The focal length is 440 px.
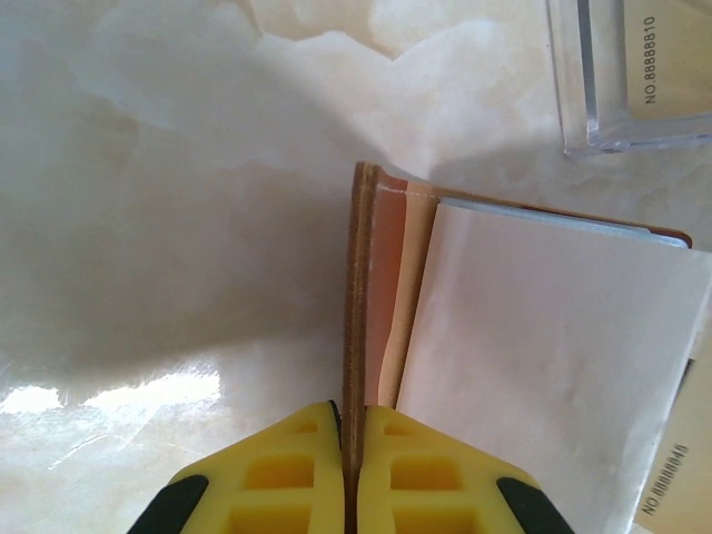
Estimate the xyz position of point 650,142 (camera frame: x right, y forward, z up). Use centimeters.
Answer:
(10.6, 15.2, 4.5)

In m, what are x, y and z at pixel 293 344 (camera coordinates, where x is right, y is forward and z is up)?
(-0.015, 0.122, -0.020)

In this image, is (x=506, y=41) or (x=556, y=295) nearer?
(x=556, y=295)

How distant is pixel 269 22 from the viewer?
3.83 inches

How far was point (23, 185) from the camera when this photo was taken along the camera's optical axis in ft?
0.284

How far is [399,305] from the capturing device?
0.393 feet

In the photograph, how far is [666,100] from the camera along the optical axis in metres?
0.135

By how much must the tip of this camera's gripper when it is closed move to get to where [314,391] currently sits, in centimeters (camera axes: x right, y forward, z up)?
(-1.1, 3.5, -0.1)

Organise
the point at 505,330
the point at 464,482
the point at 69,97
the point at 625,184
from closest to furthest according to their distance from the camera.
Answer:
1. the point at 464,482
2. the point at 69,97
3. the point at 505,330
4. the point at 625,184

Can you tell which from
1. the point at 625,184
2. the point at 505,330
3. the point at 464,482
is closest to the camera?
the point at 464,482

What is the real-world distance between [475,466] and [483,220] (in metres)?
0.062

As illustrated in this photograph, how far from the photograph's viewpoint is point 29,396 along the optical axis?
9.7 centimetres

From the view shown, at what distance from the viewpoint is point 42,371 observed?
9.7cm

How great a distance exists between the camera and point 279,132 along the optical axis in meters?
0.105

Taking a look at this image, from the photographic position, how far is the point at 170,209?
0.099 m

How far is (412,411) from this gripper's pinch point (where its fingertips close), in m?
0.031

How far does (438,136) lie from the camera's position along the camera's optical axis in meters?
0.123

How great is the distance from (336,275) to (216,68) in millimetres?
59

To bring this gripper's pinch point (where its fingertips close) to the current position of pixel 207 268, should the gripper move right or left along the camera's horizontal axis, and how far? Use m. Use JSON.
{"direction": "left", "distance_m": 0.035}

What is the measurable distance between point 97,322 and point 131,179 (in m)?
0.033

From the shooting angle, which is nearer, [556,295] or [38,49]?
[38,49]

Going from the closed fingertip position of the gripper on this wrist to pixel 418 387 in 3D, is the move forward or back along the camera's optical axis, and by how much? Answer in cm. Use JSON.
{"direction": "forward", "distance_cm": 2.5}

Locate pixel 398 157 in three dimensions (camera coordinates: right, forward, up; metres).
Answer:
(0.014, 0.120, 0.031)

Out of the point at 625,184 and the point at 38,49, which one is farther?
the point at 625,184

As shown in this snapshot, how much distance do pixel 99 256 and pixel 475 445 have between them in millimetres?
103

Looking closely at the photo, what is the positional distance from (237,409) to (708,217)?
21.3cm

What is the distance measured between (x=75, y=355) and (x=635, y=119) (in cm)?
17.8
